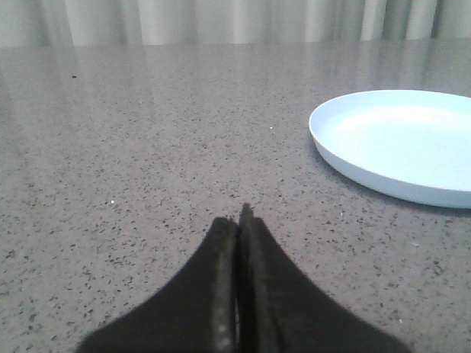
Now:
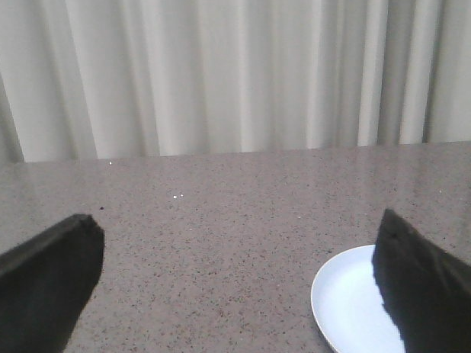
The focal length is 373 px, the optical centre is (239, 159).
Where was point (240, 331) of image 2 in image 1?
[226, 158]
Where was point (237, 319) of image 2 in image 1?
[223, 150]
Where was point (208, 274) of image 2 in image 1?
[191, 120]
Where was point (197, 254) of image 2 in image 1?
[179, 107]
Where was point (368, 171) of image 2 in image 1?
[372, 55]
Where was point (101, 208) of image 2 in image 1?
[73, 77]
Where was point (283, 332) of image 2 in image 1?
[276, 159]
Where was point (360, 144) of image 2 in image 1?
[363, 38]
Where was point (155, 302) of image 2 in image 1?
[128, 138]
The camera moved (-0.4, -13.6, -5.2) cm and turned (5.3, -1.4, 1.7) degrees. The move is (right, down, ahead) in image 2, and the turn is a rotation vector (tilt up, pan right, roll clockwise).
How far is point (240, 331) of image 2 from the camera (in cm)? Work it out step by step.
Match in image 1: (226, 158)
Lens distortion: small
With the camera's turn undone = (226, 158) rotated by (-5.3, 1.4, -1.7) degrees = (236, 193)
Parallax in y = 193 - 331 = -138 px
Pixels from centre = 193 - 159 = 34 px
Depth = (focal length * move down - pixels from centre * move ahead) / parallax = (373 * (-13.6) - 34 * (-5.2)) / (-138) = (-5072.8 - (-176.8)) / (-138) = -4896 / (-138) = 35.5 cm
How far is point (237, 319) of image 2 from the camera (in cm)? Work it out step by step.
Match in image 1: (223, 150)
Lens distortion: small
With the camera's turn undone = (223, 150) rotated by (-5.3, 1.4, -1.7) degrees = (232, 185)
Parallax in y = 185 - 319 = -134 px
Pixels from centre = 185 - 159 = 26 px
Depth = (focal length * move down - pixels from centre * move ahead) / parallax = (373 * (-13.6) - 26 * (-5.2)) / (-134) = (-5072.8 - (-135.2)) / (-134) = -4937.6 / (-134) = 36.8 cm
